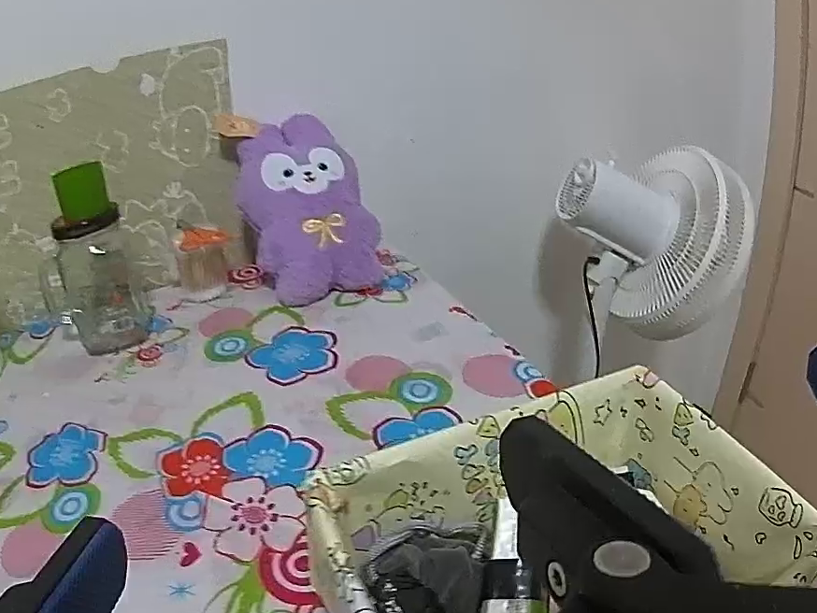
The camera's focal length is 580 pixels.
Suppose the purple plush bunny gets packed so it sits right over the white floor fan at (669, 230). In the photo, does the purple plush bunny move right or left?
right
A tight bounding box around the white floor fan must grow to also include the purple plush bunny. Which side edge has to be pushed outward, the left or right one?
left
